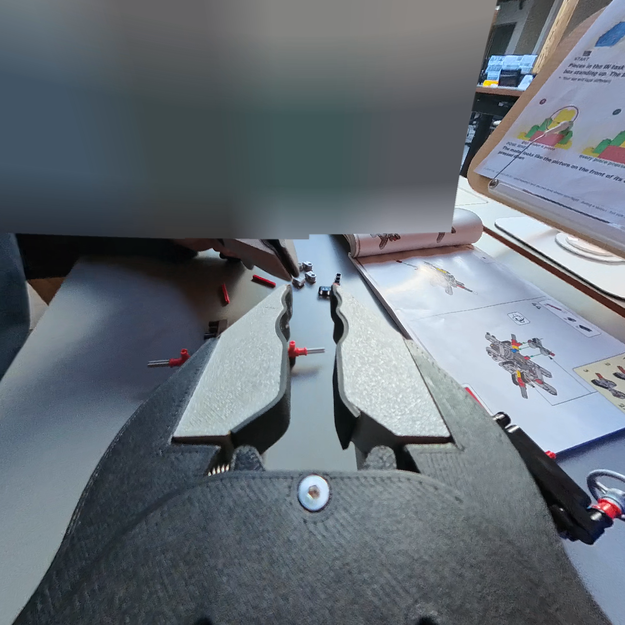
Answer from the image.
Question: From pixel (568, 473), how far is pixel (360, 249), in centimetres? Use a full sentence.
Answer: The real-world distance between pixel (568, 473) and pixel (360, 249) is approximately 26.4 centimetres.

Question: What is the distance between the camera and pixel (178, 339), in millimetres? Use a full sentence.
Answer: The camera is separated from pixel (178, 339) by 236 millimetres.

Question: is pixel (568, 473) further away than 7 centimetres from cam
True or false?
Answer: true

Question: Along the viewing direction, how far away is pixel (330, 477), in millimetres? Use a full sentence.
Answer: The estimated depth of pixel (330, 477) from the camera is 52 millimetres.

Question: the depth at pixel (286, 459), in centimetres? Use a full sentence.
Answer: The estimated depth of pixel (286, 459) from the camera is 16.8 centimetres.

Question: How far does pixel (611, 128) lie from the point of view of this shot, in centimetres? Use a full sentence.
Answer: Pixel (611, 128) sits 29.5 centimetres from the camera.

